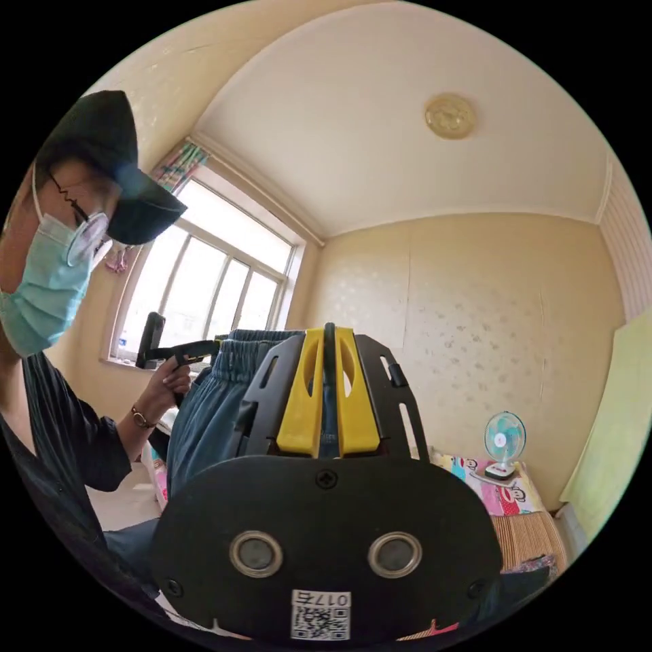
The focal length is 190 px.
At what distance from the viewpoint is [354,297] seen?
2159 mm

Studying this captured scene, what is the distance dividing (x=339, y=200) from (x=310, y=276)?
3.626ft

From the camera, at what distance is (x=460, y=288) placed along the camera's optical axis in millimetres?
1488

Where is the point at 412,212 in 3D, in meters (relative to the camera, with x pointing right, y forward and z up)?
(1.035, 1.881, 1.458)

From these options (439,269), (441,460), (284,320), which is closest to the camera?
(441,460)

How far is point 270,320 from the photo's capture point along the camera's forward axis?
2.378 m

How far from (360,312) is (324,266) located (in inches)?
37.62

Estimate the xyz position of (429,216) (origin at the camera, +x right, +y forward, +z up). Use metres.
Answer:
(1.207, 1.789, 1.372)

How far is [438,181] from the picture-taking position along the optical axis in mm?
1359

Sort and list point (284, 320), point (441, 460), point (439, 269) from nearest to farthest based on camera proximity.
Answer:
point (441, 460)
point (439, 269)
point (284, 320)

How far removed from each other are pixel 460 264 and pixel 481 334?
0.714 m

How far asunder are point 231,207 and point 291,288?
132.5 cm

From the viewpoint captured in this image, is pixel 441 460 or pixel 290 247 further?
pixel 290 247

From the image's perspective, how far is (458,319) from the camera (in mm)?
1452

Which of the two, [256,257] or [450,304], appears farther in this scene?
[256,257]

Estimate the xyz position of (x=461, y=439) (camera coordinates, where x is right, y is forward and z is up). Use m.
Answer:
(1.123, 1.199, -0.880)

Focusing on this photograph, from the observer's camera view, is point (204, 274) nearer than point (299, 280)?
Yes

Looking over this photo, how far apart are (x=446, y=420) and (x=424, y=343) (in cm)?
70.9

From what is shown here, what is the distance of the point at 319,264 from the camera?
264.0 centimetres

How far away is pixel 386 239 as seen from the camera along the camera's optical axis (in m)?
2.076

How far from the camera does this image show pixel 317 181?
1783 mm

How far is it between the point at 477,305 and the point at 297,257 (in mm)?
2269

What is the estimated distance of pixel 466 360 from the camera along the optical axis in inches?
52.93
